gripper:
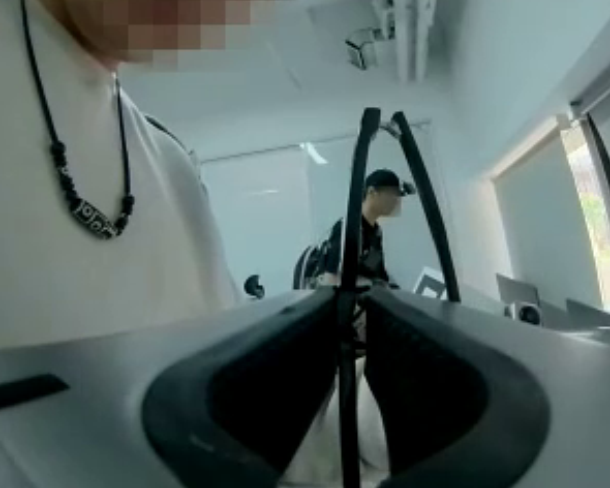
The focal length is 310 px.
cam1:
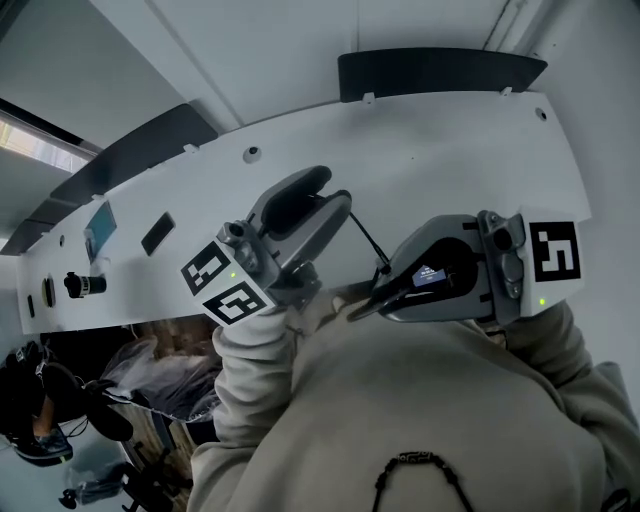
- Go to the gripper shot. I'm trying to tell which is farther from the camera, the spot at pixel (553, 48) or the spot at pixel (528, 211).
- the spot at pixel (528, 211)
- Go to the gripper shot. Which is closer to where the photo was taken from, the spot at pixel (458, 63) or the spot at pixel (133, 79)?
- the spot at pixel (458, 63)
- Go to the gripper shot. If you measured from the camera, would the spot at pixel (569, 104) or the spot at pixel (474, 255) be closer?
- the spot at pixel (569, 104)
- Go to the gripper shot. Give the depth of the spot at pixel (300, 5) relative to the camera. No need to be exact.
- 2.4 metres
